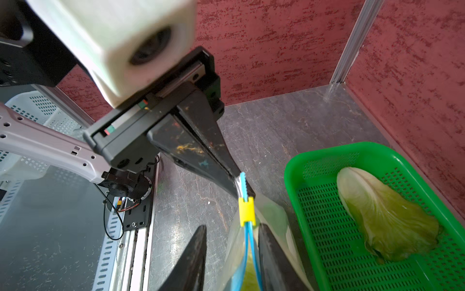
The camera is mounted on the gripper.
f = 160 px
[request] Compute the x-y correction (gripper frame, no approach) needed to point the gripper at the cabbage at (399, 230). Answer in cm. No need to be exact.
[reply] Right by 30 centimeters, down by 17 centimeters.
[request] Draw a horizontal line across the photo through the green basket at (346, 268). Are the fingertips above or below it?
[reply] Above.
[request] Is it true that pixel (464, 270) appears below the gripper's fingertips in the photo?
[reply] Yes.
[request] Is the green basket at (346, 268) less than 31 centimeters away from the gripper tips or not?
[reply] No.
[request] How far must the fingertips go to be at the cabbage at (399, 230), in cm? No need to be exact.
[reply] 37 centimeters.
